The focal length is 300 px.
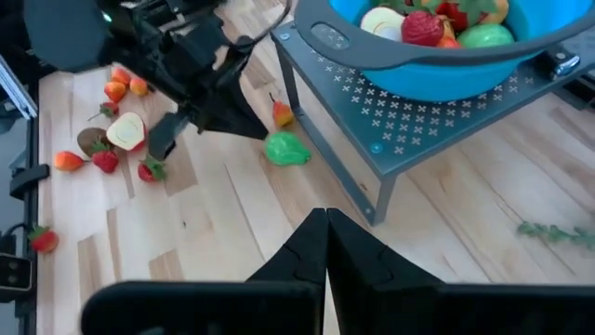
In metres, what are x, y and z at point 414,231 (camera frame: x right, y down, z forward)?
(0.130, 0.070, 0.338)

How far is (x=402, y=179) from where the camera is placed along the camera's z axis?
371 mm

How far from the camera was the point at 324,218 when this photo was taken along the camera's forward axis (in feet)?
0.309

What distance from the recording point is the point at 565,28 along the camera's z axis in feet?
0.542

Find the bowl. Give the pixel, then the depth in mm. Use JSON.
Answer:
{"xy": [444, 82], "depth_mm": 209}

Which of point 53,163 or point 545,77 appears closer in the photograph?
point 545,77

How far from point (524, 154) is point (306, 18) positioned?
1.055 ft

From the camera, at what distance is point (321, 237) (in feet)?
0.261

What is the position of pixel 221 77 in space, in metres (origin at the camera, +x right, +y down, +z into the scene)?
(-0.086, -0.102, 0.339)

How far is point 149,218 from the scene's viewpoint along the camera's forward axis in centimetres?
40.0

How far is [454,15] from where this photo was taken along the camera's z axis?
0.246 metres

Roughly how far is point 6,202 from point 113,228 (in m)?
0.204

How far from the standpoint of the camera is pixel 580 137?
1.186 ft

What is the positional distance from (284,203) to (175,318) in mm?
345

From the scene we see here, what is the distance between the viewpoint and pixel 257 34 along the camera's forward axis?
1.821 feet

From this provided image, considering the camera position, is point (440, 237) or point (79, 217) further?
point (79, 217)

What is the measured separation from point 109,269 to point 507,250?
18.10 inches

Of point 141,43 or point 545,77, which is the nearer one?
point 545,77
